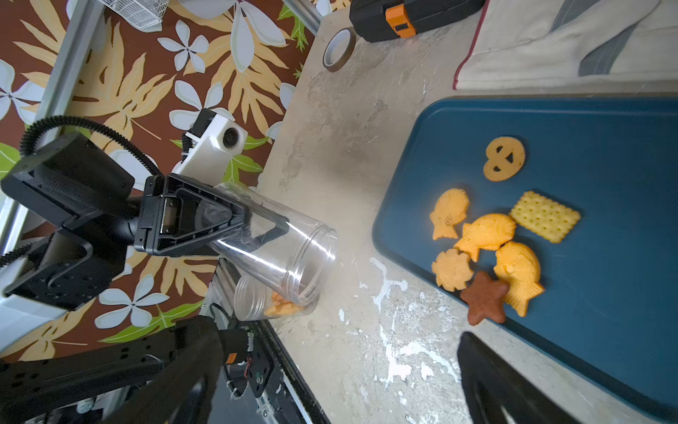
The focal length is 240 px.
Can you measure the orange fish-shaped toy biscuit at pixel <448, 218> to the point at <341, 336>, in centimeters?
roughly 22.9cm
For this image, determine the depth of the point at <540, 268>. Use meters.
Its depth is about 0.228m.
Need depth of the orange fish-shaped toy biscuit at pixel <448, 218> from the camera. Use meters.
0.285m or so.
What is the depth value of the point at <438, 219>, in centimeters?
29.2cm, roughly.
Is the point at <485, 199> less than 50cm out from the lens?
yes
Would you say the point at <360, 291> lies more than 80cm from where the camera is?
no
